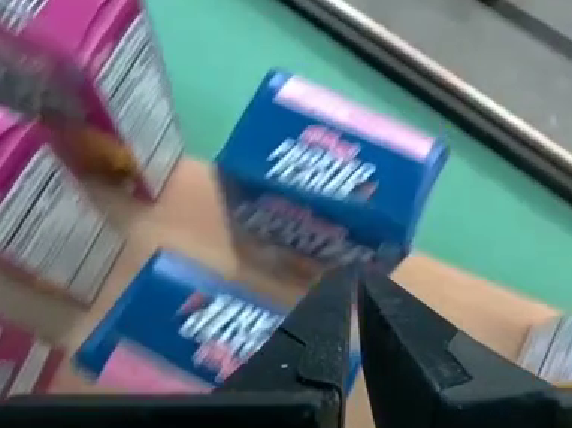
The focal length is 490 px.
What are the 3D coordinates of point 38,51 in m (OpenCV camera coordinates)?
(-0.088, -0.058, 0.178)

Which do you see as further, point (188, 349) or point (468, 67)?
point (468, 67)

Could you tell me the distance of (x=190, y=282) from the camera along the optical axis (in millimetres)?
142

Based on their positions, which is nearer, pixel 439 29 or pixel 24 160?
pixel 24 160

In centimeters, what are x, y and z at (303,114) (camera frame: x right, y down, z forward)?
(0.6, -3.4, 16.3)

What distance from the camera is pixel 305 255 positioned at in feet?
0.651

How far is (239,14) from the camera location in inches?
15.41

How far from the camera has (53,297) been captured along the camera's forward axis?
259 millimetres

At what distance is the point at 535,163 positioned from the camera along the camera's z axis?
0.336 meters

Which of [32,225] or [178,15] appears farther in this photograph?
[178,15]

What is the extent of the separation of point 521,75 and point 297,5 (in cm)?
128.9

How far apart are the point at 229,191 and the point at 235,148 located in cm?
2.0

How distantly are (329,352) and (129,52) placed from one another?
6.70 inches

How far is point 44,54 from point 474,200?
10.78 inches

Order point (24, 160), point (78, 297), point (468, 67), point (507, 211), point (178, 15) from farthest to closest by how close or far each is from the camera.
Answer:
point (468, 67) > point (178, 15) > point (507, 211) > point (78, 297) > point (24, 160)

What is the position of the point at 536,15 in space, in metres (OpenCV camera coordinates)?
(0.818, -0.648, 1.520)

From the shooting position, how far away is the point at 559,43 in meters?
1.478

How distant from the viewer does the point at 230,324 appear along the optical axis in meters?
0.138

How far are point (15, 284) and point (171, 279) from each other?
0.163 m

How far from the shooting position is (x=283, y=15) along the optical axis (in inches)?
15.40

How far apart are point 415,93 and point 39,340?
0.956 feet

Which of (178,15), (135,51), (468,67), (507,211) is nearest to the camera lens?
(135,51)

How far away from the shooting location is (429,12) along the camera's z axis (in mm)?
1511
